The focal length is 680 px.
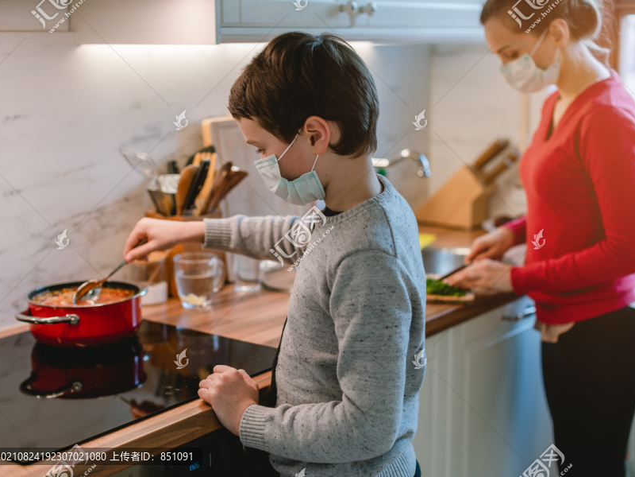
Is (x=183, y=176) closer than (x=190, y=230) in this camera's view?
No

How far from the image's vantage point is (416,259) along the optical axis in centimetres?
99

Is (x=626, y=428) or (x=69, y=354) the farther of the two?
(x=626, y=428)

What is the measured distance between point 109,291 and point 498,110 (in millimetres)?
1648

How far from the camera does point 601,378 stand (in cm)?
171

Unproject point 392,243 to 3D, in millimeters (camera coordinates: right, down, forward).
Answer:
(102, 7, 921)

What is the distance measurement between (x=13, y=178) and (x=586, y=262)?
4.25 ft

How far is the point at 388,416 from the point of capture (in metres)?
0.89

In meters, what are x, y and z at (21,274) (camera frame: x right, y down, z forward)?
(-0.65, 0.08, 1.48)

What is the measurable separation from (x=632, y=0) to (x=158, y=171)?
1744 mm

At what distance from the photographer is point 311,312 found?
38.4 inches

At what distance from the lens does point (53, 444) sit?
95 cm

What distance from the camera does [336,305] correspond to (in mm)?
909

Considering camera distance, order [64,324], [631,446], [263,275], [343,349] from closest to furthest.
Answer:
[343,349], [64,324], [263,275], [631,446]

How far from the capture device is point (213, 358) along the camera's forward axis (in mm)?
1293

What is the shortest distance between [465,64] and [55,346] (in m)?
1.86

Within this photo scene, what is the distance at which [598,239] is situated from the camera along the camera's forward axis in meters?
1.68

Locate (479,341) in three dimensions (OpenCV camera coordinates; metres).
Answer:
(0.43, 0.27, 1.82)

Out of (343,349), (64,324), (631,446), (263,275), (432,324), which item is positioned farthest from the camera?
(631,446)

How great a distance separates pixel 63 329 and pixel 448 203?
1662 millimetres

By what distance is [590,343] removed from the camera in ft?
5.65

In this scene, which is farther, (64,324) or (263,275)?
(263,275)

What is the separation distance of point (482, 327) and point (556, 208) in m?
0.37
